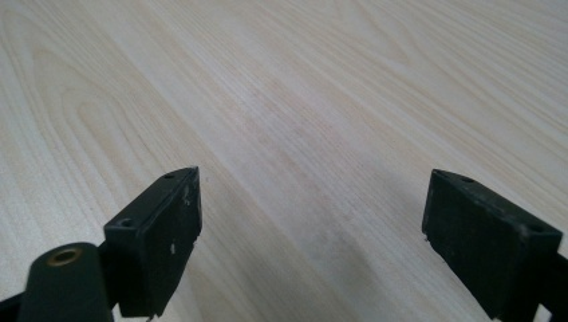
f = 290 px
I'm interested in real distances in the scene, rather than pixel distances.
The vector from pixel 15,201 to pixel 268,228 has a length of 4.3 inches.
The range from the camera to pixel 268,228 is 5.0 inches.
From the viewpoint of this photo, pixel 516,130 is 6.3 inches away.
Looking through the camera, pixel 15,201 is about 4.9 inches away.
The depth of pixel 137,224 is 2.4 inches.
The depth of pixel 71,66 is 6.3 inches.
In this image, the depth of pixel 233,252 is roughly 4.8 inches.
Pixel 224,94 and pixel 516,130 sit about 6.4 inches from each other.
